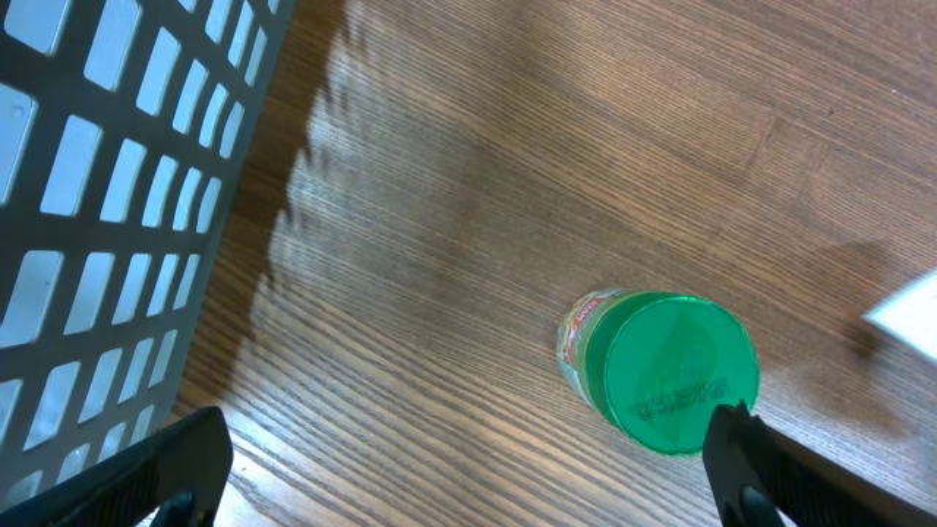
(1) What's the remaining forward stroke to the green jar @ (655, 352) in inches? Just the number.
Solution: 3.4
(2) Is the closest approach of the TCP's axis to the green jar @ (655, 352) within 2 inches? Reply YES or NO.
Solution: NO.
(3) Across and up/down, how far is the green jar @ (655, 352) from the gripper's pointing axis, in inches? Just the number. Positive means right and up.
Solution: [3.0, -1.7]
